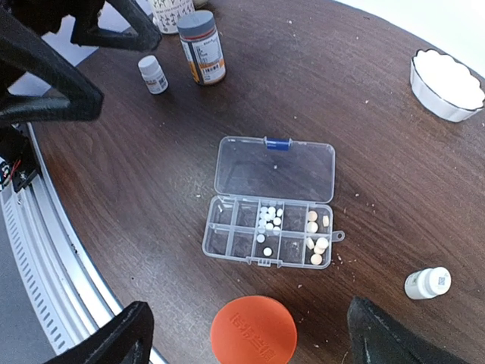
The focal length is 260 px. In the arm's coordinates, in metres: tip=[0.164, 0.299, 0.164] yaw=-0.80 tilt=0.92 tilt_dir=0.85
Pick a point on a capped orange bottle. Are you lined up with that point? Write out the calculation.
Capped orange bottle: pixel (254, 331)
Where the gripper would land if it went straight down: (259, 315)
Offset right in the picture ~ -0.004 m
Offset up in the picture ~ -0.010 m
Picture right, in the arm's axes = (cos(yaw), sin(yaw)) = (cos(-0.80), sin(-0.80)) = (0.697, -0.717)
Picture up, in the arm's axes = (-sin(yaw), cos(yaw)) = (0.717, 0.697)
Move = offset right * picture right + offset up * picture up = -0.004 * (0.697, -0.717) + (-0.010) * (0.717, 0.697) = (-0.010, -0.004) m
New position = tip + move = (0.164, 0.299) + (-0.010, -0.004) = (0.154, 0.295) m
Distance to move = sqrt((-0.010)**2 + (-0.004)**2) = 0.011 m
Lined up (within 0.02 m)? 0.011 < 0.02, so yes
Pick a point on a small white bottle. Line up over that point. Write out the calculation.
Small white bottle: pixel (429, 283)
Where the gripper would land if it went straight down: (259, 315)
Offset right in the picture ~ 0.148 m
Offset up in the picture ~ 0.007 m
Picture right, in the arm's axes = (cos(yaw), sin(yaw)) = (cos(-0.80), sin(-0.80)) = (0.697, -0.717)
Picture up, in the arm's axes = (-sin(yaw), cos(yaw)) = (0.717, 0.697)
Move = offset right * picture right + offset up * picture up = 0.148 * (0.697, -0.717) + 0.007 * (0.717, 0.697) = (0.108, -0.101) m
New position = tip + move = (0.164, 0.299) + (0.108, -0.101) = (0.272, 0.198) m
Distance to move = sqrt(0.108**2 + (-0.101)**2) = 0.148 m
Already lined up (within 0.02 m)? 0.148 >= 0.02, so no
